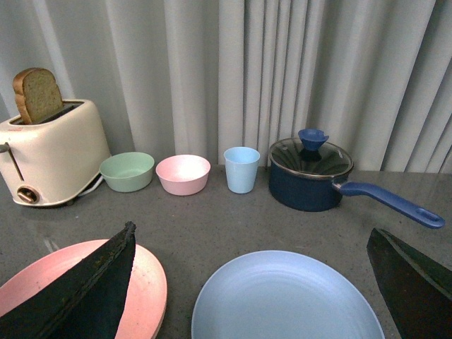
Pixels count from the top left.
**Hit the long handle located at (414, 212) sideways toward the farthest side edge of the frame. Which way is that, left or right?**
left

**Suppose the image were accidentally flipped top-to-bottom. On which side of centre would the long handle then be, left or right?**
right

